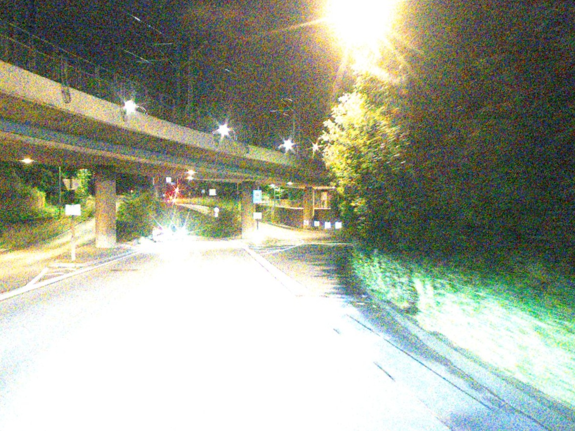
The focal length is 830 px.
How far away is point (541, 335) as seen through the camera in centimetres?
770

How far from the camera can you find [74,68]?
114 feet

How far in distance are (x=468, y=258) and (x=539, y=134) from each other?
4.91 meters

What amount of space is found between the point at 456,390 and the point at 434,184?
577 cm

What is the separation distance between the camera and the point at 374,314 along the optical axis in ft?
51.4

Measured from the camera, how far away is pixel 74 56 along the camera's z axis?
34.8 metres

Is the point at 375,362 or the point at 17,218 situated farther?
the point at 17,218

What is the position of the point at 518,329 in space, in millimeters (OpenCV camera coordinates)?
(2339, 1108, 8571)

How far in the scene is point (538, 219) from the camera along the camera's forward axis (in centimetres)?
1035

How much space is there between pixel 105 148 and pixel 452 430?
38070 mm

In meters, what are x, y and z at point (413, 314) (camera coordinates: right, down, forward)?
(2.07, 1.56, 13.75)

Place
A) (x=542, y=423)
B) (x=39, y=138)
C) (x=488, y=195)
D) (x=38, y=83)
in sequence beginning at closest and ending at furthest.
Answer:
(x=542, y=423) < (x=488, y=195) < (x=38, y=83) < (x=39, y=138)

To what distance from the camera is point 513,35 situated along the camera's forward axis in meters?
10.5

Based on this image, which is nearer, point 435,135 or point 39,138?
point 435,135

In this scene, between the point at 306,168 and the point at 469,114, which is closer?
the point at 469,114

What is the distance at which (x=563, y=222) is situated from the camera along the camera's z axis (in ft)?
24.9

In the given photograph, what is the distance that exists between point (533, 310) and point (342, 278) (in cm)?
1772

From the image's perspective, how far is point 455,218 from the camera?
1435 cm

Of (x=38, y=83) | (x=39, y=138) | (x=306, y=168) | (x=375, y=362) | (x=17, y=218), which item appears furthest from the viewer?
(x=306, y=168)

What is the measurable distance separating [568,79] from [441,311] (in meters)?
3.24

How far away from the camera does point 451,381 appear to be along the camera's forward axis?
28.4 feet

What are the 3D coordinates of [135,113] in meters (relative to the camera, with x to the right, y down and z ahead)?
(-7.67, -4.92, 41.63)

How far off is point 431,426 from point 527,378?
4.94ft
